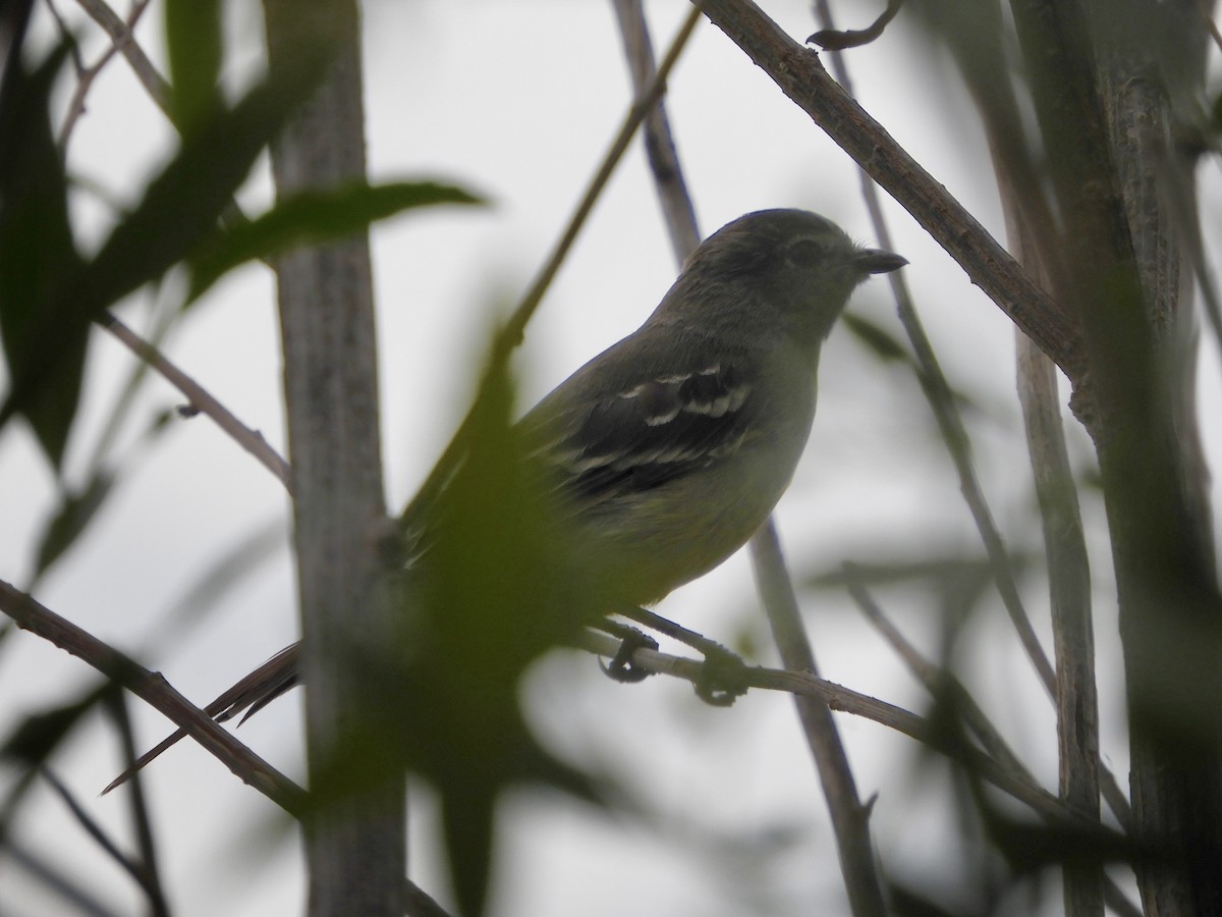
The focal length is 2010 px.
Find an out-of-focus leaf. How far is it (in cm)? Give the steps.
Position in the image: (314, 222)
Edges: (191, 262), (481, 198)
Apparent span = √((481 - 191)² + (262 - 198)²) = 297 px
True span ≈ 3.4 cm
Depth = focal length · true span / apparent span = 2010 · 3.4 / 297 = 23.0 cm
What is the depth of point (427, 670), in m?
0.214
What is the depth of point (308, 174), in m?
0.248
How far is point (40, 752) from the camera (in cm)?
22.9
